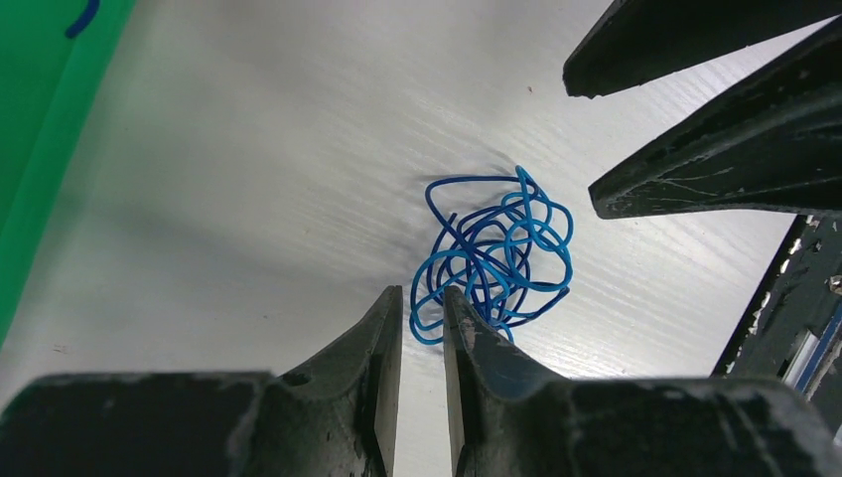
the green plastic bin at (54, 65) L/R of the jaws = Left.
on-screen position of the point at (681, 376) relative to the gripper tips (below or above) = Below.
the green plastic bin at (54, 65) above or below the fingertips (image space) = Above.
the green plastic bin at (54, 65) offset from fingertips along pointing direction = 0.011 metres.
